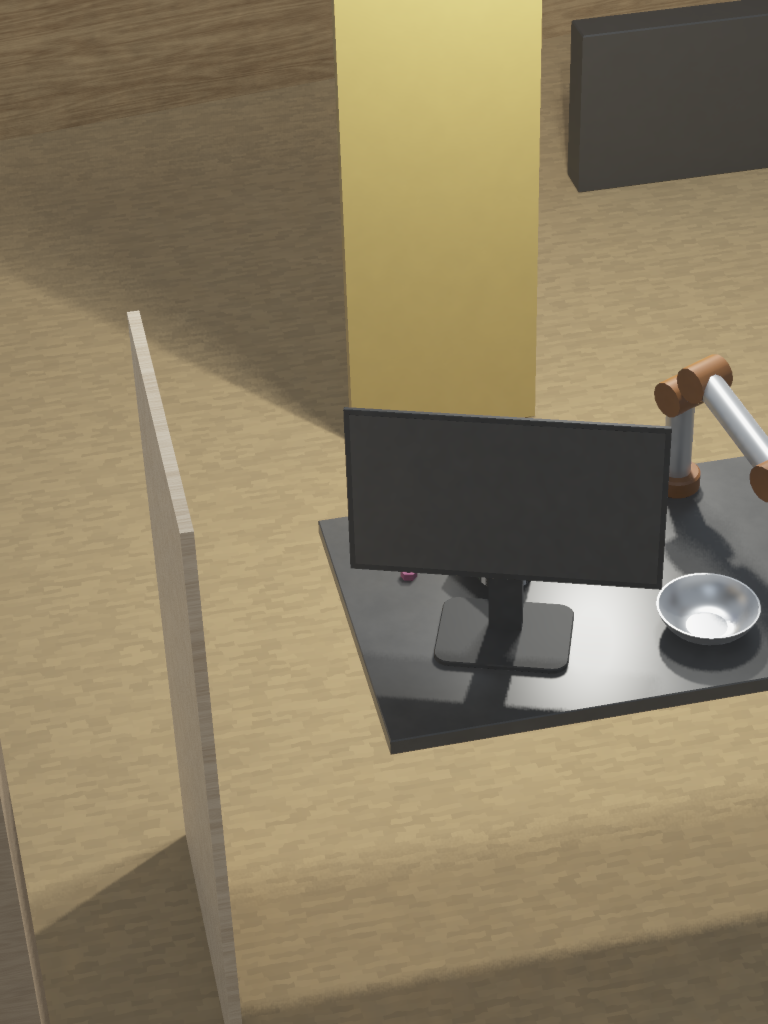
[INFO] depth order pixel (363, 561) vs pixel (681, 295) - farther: pixel (681, 295)
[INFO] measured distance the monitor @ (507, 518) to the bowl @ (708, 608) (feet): 1.4
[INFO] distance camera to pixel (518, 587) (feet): 11.8
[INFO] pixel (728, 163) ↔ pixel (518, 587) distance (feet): 10.2
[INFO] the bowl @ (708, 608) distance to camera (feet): 12.1
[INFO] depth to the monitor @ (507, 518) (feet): 11.5
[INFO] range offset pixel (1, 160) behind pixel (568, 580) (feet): 10.0
